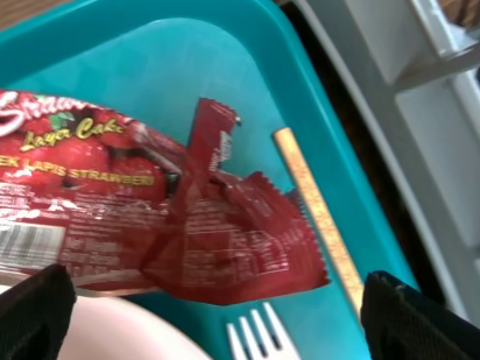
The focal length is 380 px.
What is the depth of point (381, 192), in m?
0.159
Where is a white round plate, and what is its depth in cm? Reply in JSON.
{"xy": [115, 331], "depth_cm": 12.5}
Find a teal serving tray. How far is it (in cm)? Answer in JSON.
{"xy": [175, 37], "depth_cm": 15.6}
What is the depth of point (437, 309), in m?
0.072
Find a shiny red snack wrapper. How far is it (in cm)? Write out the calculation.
Position in the image: (66, 186)
Endpoints: (119, 292), (136, 121)
Size in pixels = √((136 - 119)² + (292 - 121)²) = 172 px
Actual size ≈ 5.9 cm
Depth = focal length × actual size / size in pixels = 380 × 5.9 / 172 = 13.0 cm
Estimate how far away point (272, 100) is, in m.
0.157
